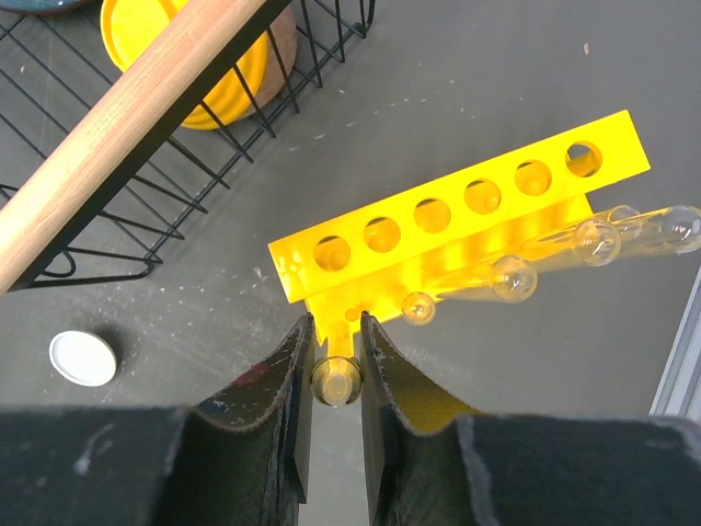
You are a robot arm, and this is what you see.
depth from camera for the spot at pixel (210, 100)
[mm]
The camera is 292 millimetres from the spot at pixel (210, 100).
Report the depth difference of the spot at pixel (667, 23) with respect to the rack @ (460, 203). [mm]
The spot at pixel (667, 23) sits 92 millimetres further back.
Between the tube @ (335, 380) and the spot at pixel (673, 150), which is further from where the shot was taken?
The spot at pixel (673, 150) is the more distant one.
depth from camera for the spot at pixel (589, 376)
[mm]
Maybe 337 millimetres.
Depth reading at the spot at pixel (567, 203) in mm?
About 320 millimetres from the camera.
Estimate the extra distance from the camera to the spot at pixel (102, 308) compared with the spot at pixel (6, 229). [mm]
The spot at pixel (102, 308) is 200 millimetres farther back.
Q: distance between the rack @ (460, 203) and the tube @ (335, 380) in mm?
Looks like 167 millimetres.
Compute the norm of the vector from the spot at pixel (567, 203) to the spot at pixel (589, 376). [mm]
approx 138 millimetres
